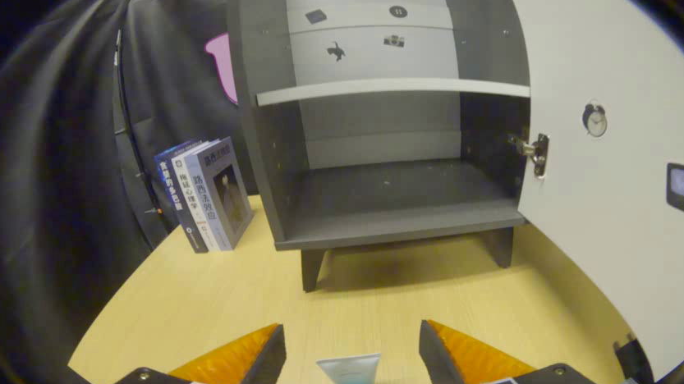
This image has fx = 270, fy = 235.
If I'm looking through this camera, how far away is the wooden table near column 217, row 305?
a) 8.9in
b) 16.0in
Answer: b
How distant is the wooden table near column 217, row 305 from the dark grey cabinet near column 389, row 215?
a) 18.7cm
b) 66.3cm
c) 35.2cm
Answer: c
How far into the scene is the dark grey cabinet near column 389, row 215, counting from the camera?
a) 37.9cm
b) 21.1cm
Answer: a
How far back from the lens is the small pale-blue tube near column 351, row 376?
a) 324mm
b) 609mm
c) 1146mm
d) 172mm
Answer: d
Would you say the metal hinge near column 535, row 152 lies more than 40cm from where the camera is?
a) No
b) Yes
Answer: a
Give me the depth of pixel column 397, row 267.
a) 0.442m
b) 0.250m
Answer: a
